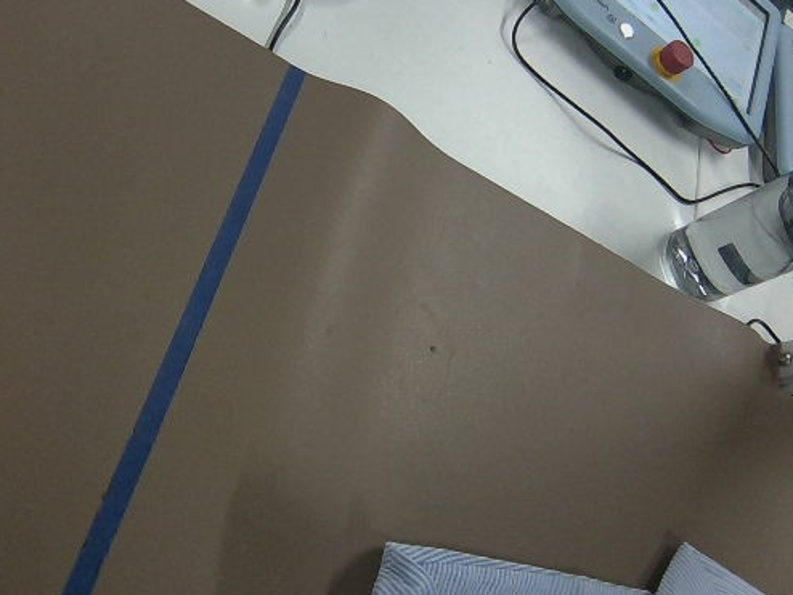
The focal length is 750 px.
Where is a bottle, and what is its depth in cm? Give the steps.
Pixel: (750, 234)
Edge pixels: (741, 198), (778, 275)
Size in the image = √((778 - 741)² + (275 - 198)²) = 85 px
Actual size ≈ 6.5 cm
Depth = focal length · actual size / size in the image = 750 · 6.5 / 85 = 57.4 cm
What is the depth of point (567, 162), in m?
0.627
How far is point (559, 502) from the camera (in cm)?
38.4
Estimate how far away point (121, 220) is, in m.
0.331
